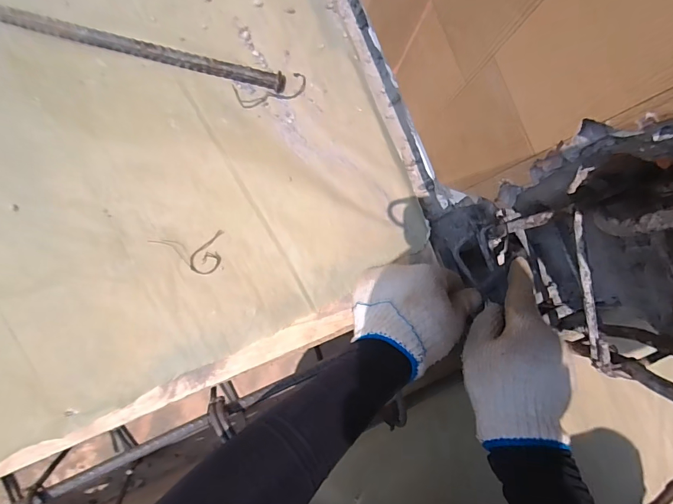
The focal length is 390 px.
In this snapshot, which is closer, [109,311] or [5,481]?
[109,311]

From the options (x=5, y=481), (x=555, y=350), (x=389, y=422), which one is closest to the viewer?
(x=555, y=350)

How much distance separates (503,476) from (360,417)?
133mm

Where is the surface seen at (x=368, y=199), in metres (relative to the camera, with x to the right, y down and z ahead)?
(0.038, -0.062, 0.456)

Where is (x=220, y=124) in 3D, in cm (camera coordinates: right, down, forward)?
(-13.2, -14.6, 44.7)

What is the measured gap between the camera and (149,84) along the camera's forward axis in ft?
1.443

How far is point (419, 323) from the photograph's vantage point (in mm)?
339

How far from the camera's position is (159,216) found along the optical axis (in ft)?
1.428

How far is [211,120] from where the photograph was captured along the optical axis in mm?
445

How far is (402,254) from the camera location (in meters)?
0.453

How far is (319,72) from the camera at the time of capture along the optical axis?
0.463 m

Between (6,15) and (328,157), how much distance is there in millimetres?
377

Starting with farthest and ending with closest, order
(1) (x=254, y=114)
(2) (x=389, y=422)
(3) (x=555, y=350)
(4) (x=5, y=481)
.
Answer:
(4) (x=5, y=481) → (1) (x=254, y=114) → (2) (x=389, y=422) → (3) (x=555, y=350)

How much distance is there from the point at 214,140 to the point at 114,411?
12.28 inches

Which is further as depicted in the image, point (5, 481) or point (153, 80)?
point (5, 481)

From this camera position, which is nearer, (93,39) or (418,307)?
(418,307)

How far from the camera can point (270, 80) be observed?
1.449 feet

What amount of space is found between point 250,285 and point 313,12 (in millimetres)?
333

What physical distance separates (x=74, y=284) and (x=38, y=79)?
0.224 meters

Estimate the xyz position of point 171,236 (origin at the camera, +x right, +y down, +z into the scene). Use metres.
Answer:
(-0.181, -0.017, 0.433)

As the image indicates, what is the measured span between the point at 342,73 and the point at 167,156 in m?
0.225

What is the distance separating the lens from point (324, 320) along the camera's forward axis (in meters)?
0.441

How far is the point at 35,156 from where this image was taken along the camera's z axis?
418 millimetres
